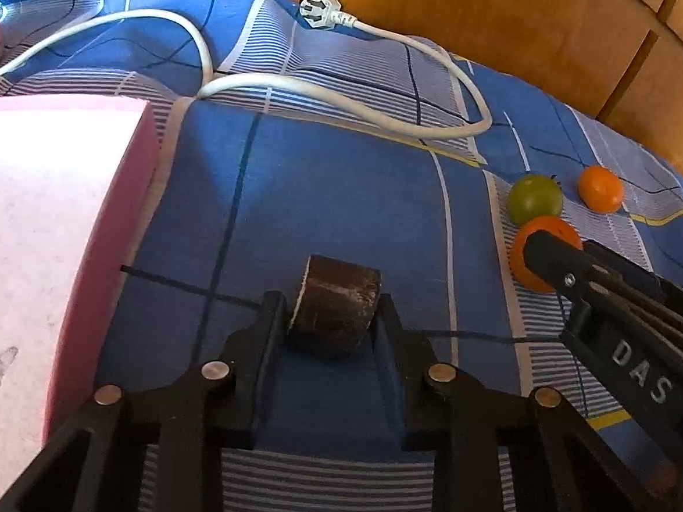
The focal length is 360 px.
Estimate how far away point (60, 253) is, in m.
0.080
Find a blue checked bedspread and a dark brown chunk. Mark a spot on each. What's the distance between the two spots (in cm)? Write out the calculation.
Blue checked bedspread: at (329, 182), depth: about 16.0 cm
Dark brown chunk: at (335, 304), depth: about 10.4 cm
Gap in the image plane: about 4.1 cm
Depth gap = 16.0 - 10.4 = 5.6 cm
Total distance = sqrt(gap in the image plane^2 + depth gap^2) = sqrt(4.1^2 + 5.6^2) = 6.9 cm
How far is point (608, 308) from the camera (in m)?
0.063
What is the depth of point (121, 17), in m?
0.224
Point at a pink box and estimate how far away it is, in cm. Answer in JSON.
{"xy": [108, 212], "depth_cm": 9.6}
